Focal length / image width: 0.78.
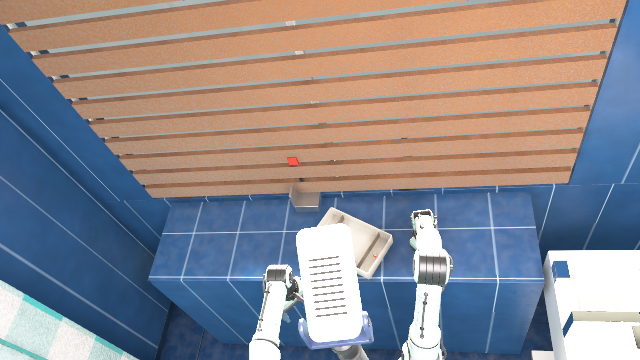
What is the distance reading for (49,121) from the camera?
184.0 cm

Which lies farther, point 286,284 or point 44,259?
point 44,259

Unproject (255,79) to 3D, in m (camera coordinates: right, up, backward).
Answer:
(-0.198, 0.309, -1.545)

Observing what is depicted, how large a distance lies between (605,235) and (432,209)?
78.9 centimetres

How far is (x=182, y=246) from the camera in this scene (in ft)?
6.879

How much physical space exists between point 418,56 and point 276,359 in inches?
35.16

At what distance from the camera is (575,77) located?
141.4cm

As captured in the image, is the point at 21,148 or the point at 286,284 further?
the point at 21,148

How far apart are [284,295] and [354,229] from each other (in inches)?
26.00

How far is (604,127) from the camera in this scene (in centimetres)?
158.1

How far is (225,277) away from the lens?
1.968 metres

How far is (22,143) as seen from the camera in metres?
1.875

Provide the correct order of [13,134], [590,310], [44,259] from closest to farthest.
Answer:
[590,310]
[13,134]
[44,259]

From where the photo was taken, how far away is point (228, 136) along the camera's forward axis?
5.879ft

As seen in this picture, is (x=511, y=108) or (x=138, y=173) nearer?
(x=511, y=108)

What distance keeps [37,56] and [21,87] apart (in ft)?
0.631

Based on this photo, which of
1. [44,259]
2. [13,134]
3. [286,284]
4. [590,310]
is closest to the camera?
[286,284]

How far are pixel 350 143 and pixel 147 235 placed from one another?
1.308m

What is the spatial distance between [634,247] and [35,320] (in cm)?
233.1

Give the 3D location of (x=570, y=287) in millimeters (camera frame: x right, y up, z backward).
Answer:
(792, -340, -1589)

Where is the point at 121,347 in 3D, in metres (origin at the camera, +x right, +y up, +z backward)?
(-0.948, -0.800, -2.399)

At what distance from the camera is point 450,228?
188.4cm

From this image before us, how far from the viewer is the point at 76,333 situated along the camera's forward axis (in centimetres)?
175.6
